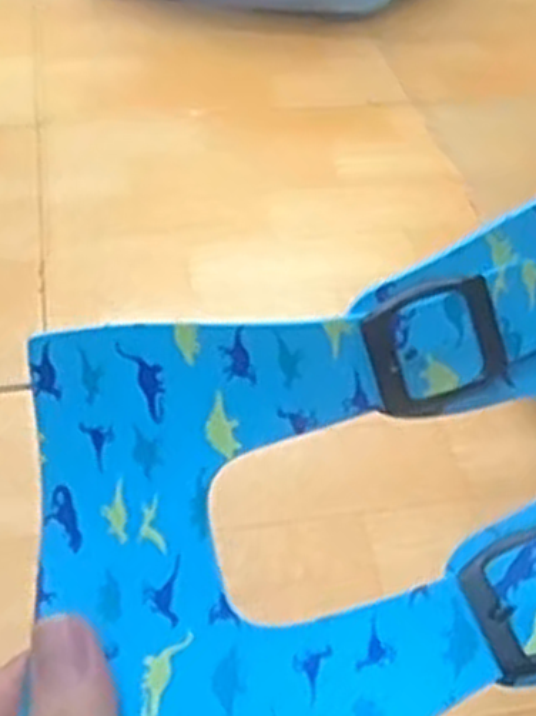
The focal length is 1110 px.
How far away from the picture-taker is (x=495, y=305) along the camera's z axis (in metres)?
0.26

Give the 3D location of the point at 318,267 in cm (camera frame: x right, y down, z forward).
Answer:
(4.5, -8.0, 97.0)

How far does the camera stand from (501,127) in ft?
3.80

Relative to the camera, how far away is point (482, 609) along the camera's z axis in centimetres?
26.1

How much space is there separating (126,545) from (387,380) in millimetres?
77

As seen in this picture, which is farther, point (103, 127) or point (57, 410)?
point (103, 127)

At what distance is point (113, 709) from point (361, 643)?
5.9cm

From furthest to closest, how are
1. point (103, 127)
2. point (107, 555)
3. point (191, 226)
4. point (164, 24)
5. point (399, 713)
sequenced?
1. point (164, 24)
2. point (103, 127)
3. point (191, 226)
4. point (107, 555)
5. point (399, 713)

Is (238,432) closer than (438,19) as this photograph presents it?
Yes

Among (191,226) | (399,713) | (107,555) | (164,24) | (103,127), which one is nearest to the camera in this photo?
(399,713)

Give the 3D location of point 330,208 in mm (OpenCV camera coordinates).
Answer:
(58, -139, 1026)

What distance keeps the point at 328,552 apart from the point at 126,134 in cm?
56.0

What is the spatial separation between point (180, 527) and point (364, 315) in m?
0.07

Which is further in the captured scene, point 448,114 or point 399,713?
point 448,114

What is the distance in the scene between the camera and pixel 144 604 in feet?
0.91

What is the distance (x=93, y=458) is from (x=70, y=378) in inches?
0.82

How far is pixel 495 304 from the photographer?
26.4 cm

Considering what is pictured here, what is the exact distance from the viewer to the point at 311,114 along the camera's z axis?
1.16m

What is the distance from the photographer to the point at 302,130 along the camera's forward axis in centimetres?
112.8

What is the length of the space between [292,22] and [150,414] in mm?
1124

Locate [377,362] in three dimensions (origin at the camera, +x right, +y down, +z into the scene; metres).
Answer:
(0.026, 0.001, 0.261)

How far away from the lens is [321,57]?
126.3 centimetres

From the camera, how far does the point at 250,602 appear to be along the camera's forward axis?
0.72 metres
